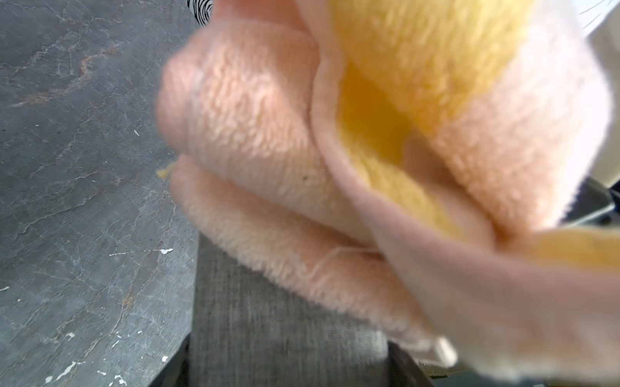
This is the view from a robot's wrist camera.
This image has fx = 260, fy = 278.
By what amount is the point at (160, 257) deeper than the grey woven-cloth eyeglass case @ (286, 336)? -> 21.4 cm
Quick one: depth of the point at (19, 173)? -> 20.8 cm
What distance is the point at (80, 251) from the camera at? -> 22.4 cm
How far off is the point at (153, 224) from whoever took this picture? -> 29.3 cm
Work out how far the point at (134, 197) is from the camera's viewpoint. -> 28.7 cm
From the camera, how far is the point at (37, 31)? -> 26.7 cm
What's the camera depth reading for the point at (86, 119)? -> 27.4 cm
